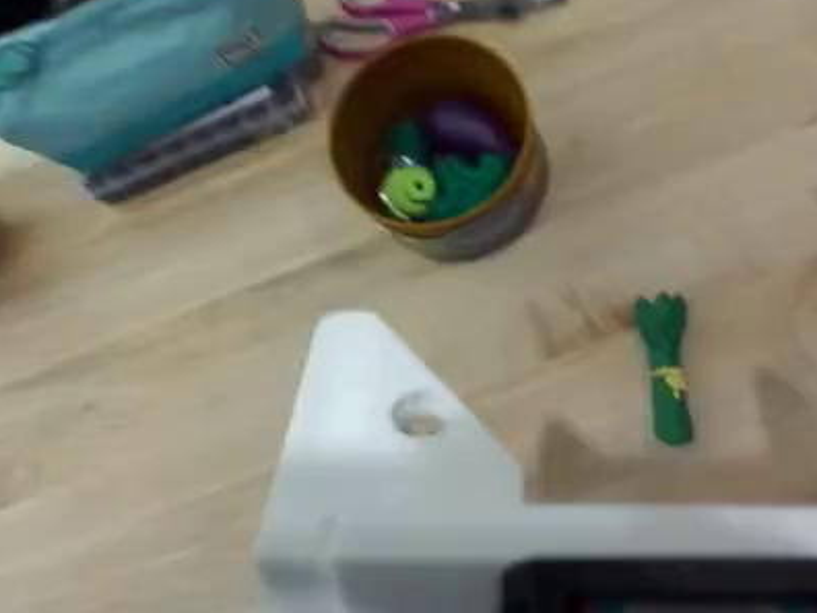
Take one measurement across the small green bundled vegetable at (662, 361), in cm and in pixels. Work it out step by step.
Actual span ≈ 10.2 cm
Edges: (659, 296), (667, 442)
Apparent span = √((667 - 659)² + (442 - 296)²) = 146 px
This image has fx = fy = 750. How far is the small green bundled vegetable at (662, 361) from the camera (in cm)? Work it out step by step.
Depth = focal length × actual span / apparent span = 750 × 10.2 / 146 = 52.4 cm
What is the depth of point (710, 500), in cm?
48.8
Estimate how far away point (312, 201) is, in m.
0.625
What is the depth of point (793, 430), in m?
0.497
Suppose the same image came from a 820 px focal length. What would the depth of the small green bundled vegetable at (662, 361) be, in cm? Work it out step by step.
Depth = focal length × actual span / apparent span = 820 × 10.2 / 146 = 57.3 cm
